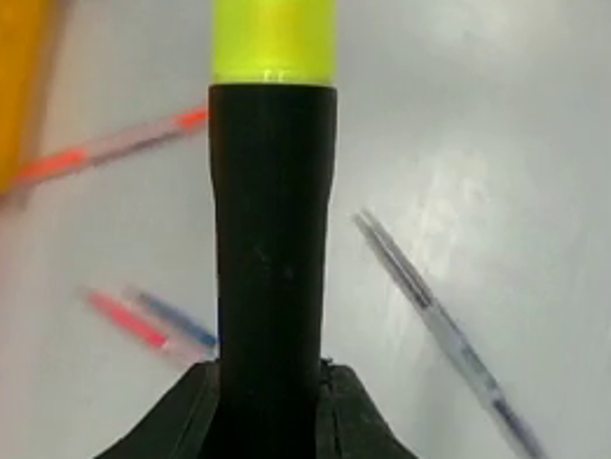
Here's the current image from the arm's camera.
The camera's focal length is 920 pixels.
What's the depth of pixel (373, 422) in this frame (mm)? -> around 113 mm
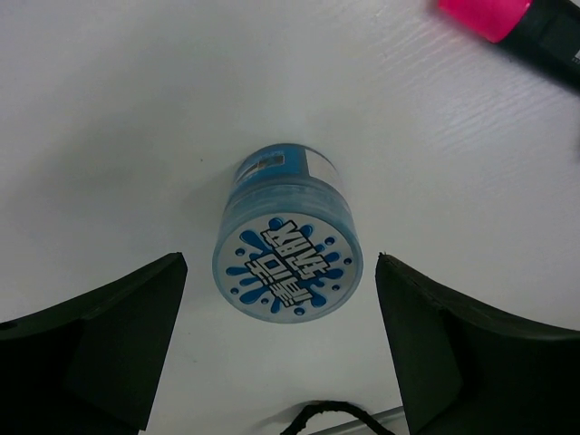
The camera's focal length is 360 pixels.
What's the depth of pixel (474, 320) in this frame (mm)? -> around 77 mm
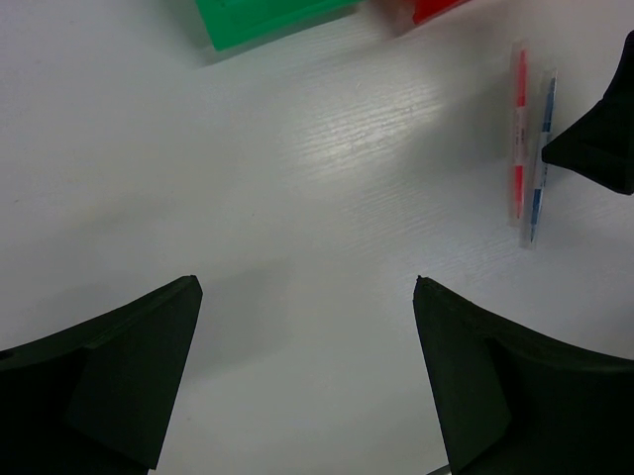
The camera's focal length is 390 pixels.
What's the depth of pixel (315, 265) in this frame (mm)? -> around 312 mm
